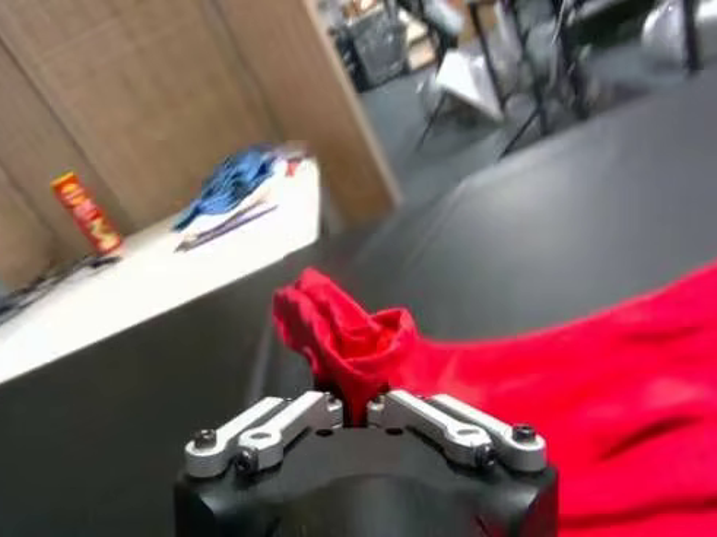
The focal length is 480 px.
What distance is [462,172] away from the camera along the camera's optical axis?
2.695m

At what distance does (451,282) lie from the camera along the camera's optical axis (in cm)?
42.6

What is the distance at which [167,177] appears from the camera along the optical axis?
4.331 ft

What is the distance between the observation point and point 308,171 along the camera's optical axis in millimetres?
990

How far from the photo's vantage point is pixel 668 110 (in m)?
0.515

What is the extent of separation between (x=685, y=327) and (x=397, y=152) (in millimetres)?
3327

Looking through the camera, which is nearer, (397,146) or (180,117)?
(180,117)

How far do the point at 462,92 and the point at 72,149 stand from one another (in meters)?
2.396

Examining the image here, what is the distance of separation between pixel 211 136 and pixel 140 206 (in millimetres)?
283

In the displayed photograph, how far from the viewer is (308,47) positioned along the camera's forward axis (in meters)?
0.931

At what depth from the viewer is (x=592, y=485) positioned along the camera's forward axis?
245 millimetres

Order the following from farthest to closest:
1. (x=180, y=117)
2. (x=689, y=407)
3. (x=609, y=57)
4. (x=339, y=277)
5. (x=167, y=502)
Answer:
(x=609, y=57) → (x=180, y=117) → (x=339, y=277) → (x=167, y=502) → (x=689, y=407)

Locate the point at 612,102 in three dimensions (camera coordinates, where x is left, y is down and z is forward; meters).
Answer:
(-1.340, -0.875, 2.602)

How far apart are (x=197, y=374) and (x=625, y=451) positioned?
1.256 feet

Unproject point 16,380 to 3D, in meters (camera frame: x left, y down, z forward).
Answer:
(0.531, 0.173, 0.709)

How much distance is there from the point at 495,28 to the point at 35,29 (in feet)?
9.618

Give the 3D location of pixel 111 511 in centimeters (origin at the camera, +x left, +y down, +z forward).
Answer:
(19.9, 19.5, 37.1)

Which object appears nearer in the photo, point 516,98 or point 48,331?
point 48,331

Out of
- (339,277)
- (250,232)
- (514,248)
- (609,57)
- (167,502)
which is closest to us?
(167,502)

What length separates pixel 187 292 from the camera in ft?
2.305

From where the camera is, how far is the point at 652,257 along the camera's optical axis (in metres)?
0.350

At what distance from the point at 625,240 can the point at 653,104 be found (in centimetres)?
25.3

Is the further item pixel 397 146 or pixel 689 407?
pixel 397 146
